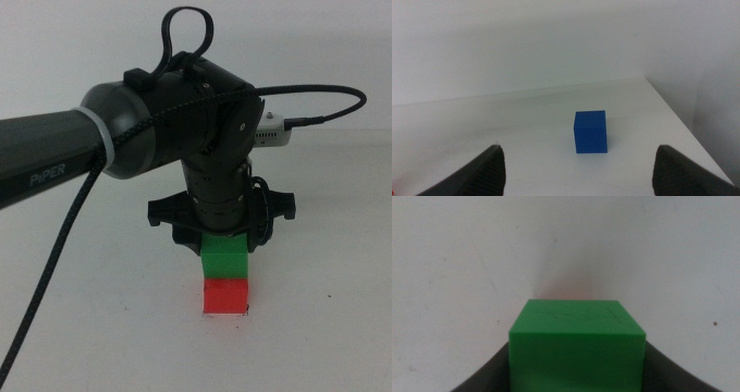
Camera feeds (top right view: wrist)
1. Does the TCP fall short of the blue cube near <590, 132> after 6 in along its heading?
yes
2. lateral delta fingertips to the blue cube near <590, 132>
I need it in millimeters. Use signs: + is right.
+31
